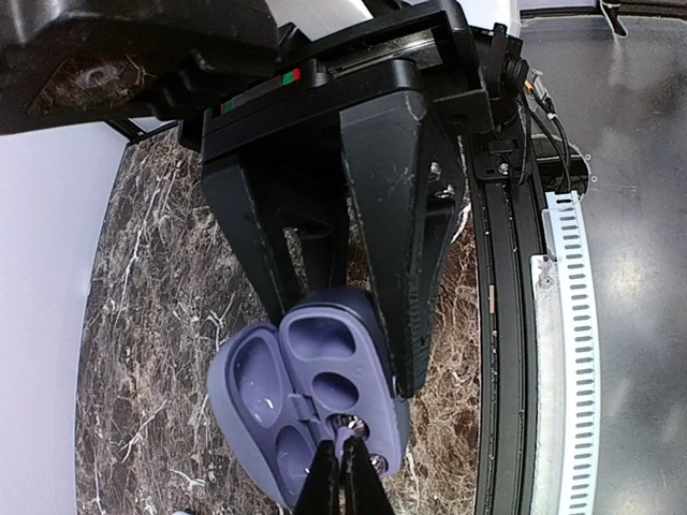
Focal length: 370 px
pixel (161, 488) depth (cm):
43.6
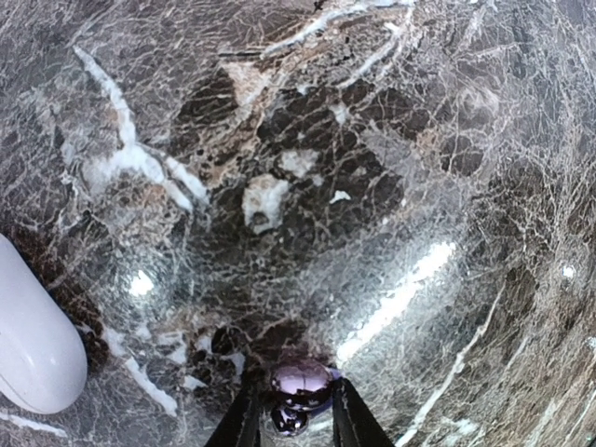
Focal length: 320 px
pixel (497, 281) depth (cm):
10.5
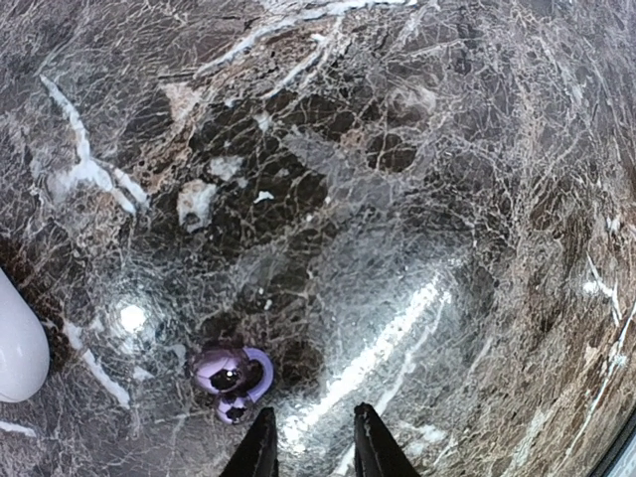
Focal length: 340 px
pixel (410, 424) depth (cm):
12.5
